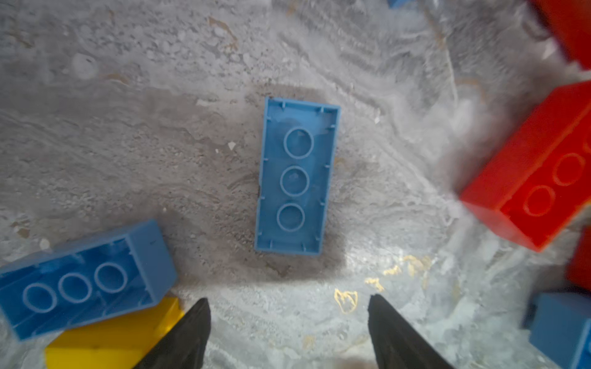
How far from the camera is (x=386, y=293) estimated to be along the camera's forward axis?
0.393 feet

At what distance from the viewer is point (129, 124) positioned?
0.318ft

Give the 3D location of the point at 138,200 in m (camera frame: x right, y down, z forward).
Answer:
(-0.075, 0.005, 0.104)

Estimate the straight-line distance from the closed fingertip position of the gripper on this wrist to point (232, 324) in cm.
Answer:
4.7

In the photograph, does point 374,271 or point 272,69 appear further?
point 374,271

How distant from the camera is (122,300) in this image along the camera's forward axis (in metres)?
0.09

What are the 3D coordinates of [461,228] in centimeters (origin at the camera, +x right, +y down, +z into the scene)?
(9.5, 1.9, 11.4)

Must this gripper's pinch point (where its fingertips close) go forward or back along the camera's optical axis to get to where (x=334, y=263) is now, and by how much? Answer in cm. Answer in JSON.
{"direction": "forward", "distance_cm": 2.1}

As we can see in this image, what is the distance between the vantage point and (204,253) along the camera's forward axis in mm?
111

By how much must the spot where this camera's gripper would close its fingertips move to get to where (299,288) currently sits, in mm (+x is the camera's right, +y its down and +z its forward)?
(7, 1, 23)

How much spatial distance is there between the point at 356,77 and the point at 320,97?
19 mm

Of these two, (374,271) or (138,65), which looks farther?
(374,271)

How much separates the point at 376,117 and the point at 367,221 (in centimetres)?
5.0

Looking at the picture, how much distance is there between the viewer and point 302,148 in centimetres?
9.4

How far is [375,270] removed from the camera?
11.7 centimetres

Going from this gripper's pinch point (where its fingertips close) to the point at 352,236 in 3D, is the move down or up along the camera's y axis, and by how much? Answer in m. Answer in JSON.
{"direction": "up", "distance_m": 0.028}

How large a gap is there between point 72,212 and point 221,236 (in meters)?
0.07

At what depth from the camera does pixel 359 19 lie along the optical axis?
0.303ft

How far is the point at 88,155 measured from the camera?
9.9 centimetres

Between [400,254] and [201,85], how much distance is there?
13.0 cm

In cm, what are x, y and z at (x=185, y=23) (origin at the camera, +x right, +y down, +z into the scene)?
(-4.5, -6.8, 9.0)

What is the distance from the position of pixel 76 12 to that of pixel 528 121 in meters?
0.21

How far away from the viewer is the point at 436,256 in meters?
0.12

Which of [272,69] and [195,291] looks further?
[195,291]

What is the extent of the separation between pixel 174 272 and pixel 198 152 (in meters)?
0.06
